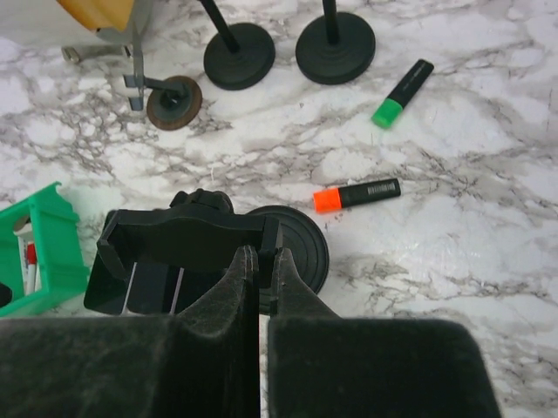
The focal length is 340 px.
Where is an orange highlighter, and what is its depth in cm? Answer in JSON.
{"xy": [332, 199], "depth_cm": 42.3}
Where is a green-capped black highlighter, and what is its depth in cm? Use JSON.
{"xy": [410, 84], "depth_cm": 43.6}
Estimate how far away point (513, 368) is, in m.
0.35
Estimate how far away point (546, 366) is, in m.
0.35
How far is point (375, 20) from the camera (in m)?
0.49
